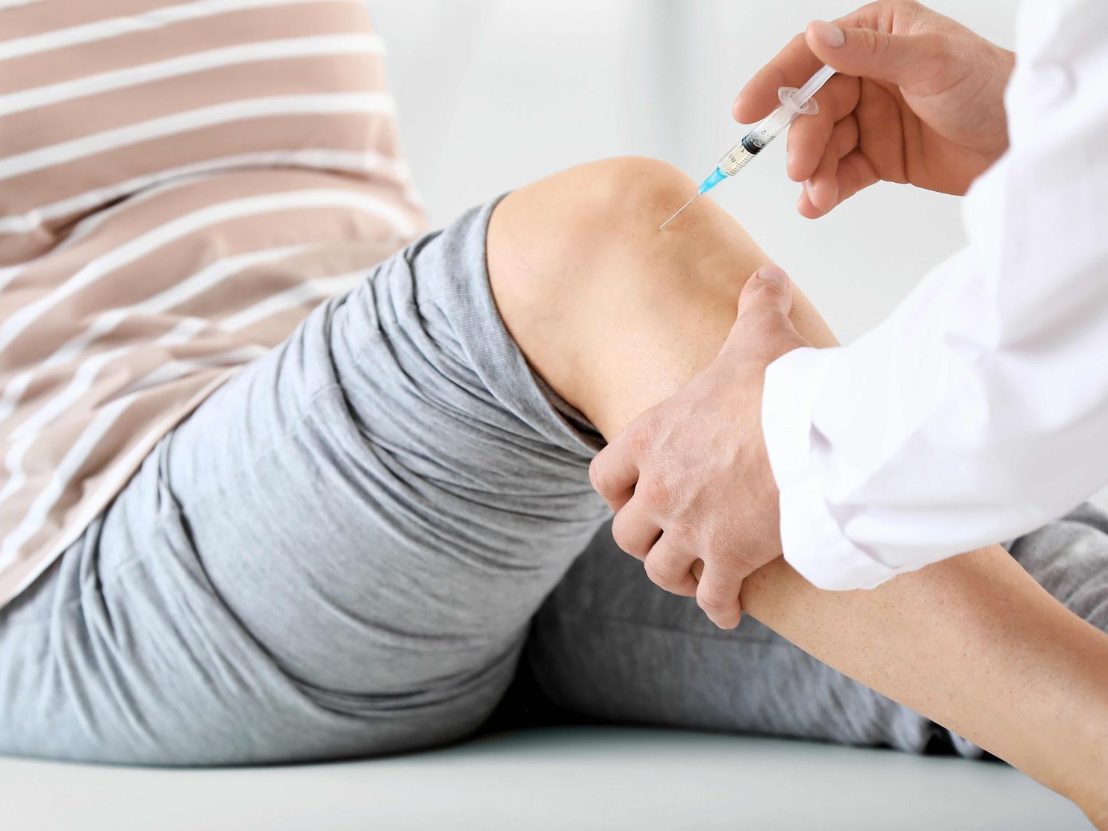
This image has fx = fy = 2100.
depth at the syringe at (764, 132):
1.136 meters.
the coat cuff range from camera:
0.904 meters.
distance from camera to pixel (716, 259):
1.071 meters.
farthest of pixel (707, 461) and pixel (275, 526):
Pixel (275, 526).
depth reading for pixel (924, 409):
0.844 meters.
